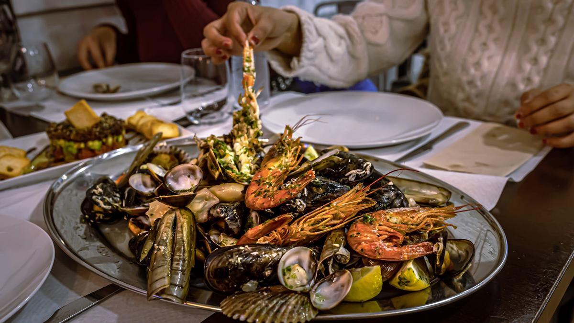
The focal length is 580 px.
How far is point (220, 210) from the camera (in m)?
0.57
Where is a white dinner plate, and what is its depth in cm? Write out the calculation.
Pixel: (356, 119)
Edges: (261, 117), (441, 119)
Size in pixels = sqrt((441 - 261)**2 + (119 - 117)**2) = 180 px
Physical size ~ 30.6 cm
Depth = focal length * physical size / size in pixels = 580 * 30.6 / 180 = 98.6 cm
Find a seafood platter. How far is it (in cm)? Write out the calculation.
Pixel: (271, 228)
Edges: (48, 203), (505, 251)
Size in pixels = sqrt((505 - 48)**2 + (251 - 203)**2) = 460 px
Physical size ~ 44.7 cm
Depth = focal length * physical size / size in pixels = 580 * 44.7 / 460 = 56.4 cm
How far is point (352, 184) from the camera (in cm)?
61.4
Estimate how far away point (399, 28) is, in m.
1.24
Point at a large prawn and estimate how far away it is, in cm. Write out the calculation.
Pixel: (393, 231)
Edges: (349, 243), (477, 206)
Size in pixels = sqrt((477 - 349)**2 + (243 - 206)**2) = 133 px
Physical size ~ 12.5 cm
Depth = focal length * physical size / size in pixels = 580 * 12.5 / 133 = 54.5 cm
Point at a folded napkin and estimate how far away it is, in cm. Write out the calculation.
Pixel: (488, 151)
Edges: (424, 161), (542, 142)
Size in pixels = sqrt((542 - 424)**2 + (161 - 142)**2) = 120 px
Physical size ~ 17.7 cm
Depth = focal length * physical size / size in pixels = 580 * 17.7 / 120 = 85.5 cm
